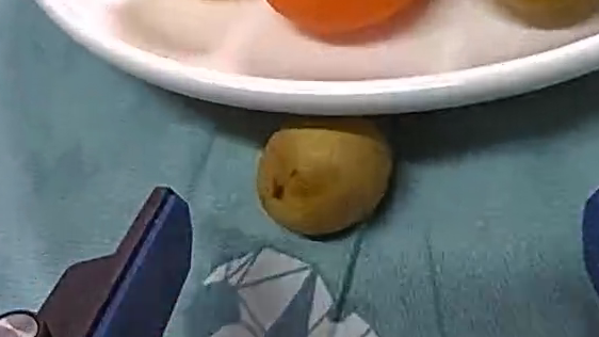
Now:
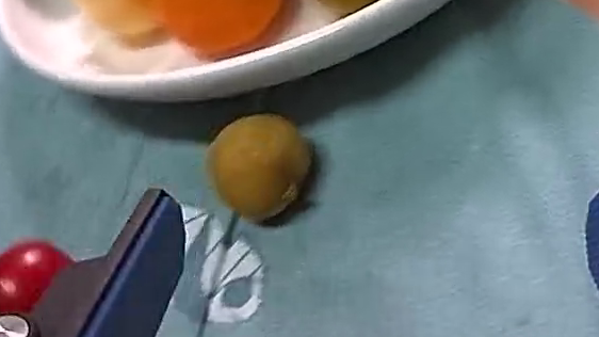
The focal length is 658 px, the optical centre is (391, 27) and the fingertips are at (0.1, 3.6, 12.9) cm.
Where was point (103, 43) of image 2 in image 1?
out of view
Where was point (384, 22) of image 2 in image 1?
out of view
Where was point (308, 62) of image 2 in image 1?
[497, 92]
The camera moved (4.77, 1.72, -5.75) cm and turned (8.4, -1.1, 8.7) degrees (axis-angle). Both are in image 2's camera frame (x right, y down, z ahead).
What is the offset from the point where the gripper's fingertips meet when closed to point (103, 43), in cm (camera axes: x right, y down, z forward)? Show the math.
Match in image 1: out of view, so can't triangulate
Estimated depth ≈ 23.8 cm
Right of the camera ≈ -11.2 cm
Down from the camera ≈ 0.6 cm
From the fingertips = (right, down, depth) - fingertips = (-11.2, 0.6, 23.8) - (0.1, 3.6, 12.9) = (-11.3, -3.0, 10.9) cm
Would the fingertips close on that exact spot? no
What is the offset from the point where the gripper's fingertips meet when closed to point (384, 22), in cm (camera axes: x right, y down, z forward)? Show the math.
Match in image 1: out of view, so can't triangulate
Estimated depth ≈ 17.5 cm
Right of the camera = (x - centre x) × depth / focal length = (384 - 391) × 17.5 / 658 = -0.2 cm
Down from the camera = (y - centre y) × depth / focal length = (22 - 27) × 17.5 / 658 = -0.1 cm
From the fingertips = (right, down, depth) - fingertips = (-0.2, -0.1, 17.5) - (0.1, 3.6, 12.9) = (-0.3, -3.7, 4.6) cm
Would the fingertips close on that exact spot? no
